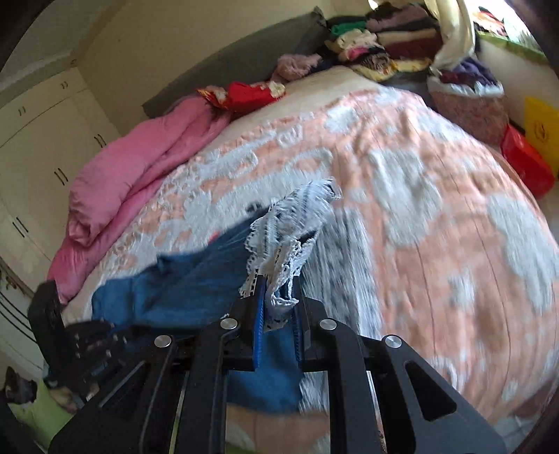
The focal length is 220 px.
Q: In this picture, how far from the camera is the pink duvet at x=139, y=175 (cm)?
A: 65.4 cm.
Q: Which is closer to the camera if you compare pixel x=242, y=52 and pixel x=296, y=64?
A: Pixel x=296, y=64.
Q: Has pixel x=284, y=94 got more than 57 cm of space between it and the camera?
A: Yes.
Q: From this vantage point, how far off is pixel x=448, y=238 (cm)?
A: 16.8 cm.
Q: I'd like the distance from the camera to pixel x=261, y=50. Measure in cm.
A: 145.1 cm.
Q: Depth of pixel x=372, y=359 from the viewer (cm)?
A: 6.1 cm.
